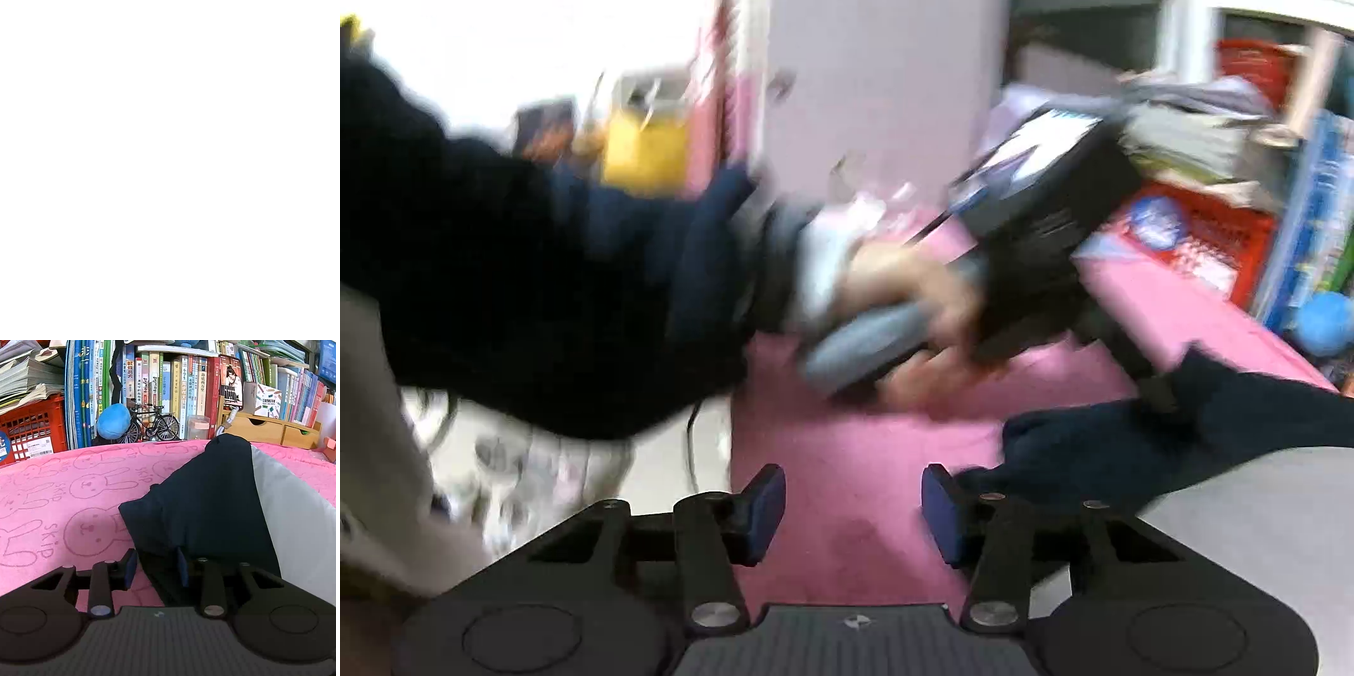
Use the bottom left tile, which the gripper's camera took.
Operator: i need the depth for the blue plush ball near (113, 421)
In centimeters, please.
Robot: approximately 33.8 centimeters
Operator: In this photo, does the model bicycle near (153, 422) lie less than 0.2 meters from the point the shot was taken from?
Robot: nope
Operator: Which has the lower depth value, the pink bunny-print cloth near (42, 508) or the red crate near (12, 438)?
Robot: the pink bunny-print cloth
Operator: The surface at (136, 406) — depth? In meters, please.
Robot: approximately 0.387 meters
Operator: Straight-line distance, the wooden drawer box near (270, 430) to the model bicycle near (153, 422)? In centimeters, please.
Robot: approximately 34.2 centimeters
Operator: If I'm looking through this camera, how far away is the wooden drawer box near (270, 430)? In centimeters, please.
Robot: approximately 48.1 centimeters
